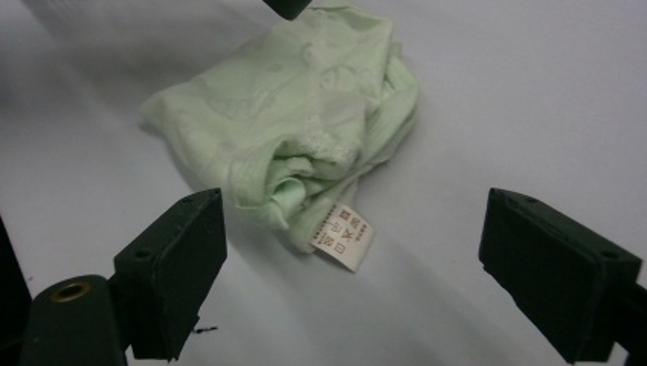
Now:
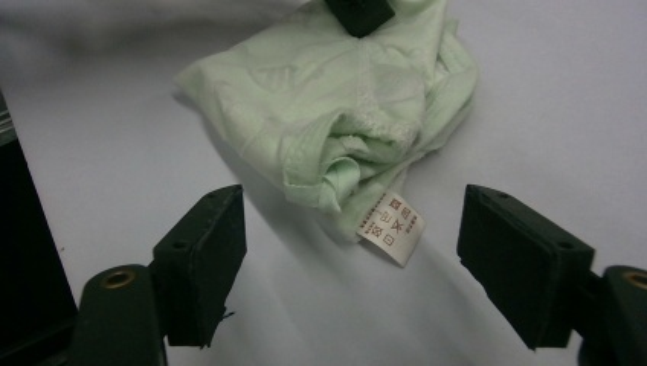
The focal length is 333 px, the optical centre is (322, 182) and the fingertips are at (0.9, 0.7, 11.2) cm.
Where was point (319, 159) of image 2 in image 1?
[264, 182]
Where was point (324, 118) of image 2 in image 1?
[268, 144]
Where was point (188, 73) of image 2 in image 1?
[150, 104]
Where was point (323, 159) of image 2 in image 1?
[269, 181]
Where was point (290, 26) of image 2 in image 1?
[246, 57]
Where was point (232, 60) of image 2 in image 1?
[191, 90]
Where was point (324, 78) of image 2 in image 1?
[275, 105]
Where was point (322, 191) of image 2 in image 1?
[270, 210]
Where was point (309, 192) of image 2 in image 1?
[258, 212]
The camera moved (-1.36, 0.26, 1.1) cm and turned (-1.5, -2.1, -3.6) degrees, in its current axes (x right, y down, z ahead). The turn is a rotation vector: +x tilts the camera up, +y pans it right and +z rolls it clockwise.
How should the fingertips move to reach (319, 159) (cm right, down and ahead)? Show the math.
Same point in image 1: (264, 182)
Lens distortion: small
With the camera's turn undone = (264, 182) rotated by (1.5, 2.1, 3.6) degrees = (277, 170)
Parallax in x = 277 - 319 = -42 px
Pixels from centre = 277 - 322 = -45 px
Depth = (focal length * move right - pixels from centre * move ahead) / parallax = (333 * (-1.36) - (-45) * 1.1) / (-42) = (-452.88 - (-49.5)) / (-42) = -403.38 / (-42) = 9.6 cm
Right of the camera = (x - centre x) * depth / focal length = (319 - 322) * 9.6 / 333 = -0.1 cm
Down from the camera = (y - centre y) * depth / focal length = (159 - 182) * 9.6 / 333 = -0.7 cm
From the fingertips = (right, down, depth) - fingertips = (-0.1, -0.7, 9.6) - (0.9, 0.7, 11.2) = (-1.0, -1.4, -1.6) cm
Would closing now pinch that exact spot? maybe
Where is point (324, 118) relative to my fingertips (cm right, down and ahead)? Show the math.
Same point in image 1: (268, 144)
Lens distortion: small
With the camera's turn undone = (268, 144) rotated by (1.5, 2.1, 3.6) degrees = (283, 132)
Parallax in x = 283 - 324 = -41 px
Pixels from centre = 283 - 322 = -39 px
Depth = (focal length * move right - pixels from centre * move ahead) / parallax = (333 * (-1.36) - (-39) * 1.1) / (-41) = (-452.88 - (-42.9)) / (-41) = -409.98 / (-41) = 10.0 cm
Right of the camera = (x - centre x) * depth / focal length = (324 - 322) * 10.0 / 333 = 0.1 cm
Down from the camera = (y - centre y) * depth / focal length = (118 - 182) * 10.0 / 333 = -1.9 cm
From the fingertips = (right, down, depth) - fingertips = (0.1, -1.9, 10.0) - (0.9, 0.7, 11.2) = (-0.8, -2.6, -1.2) cm
Would closing now pinch that exact spot? no
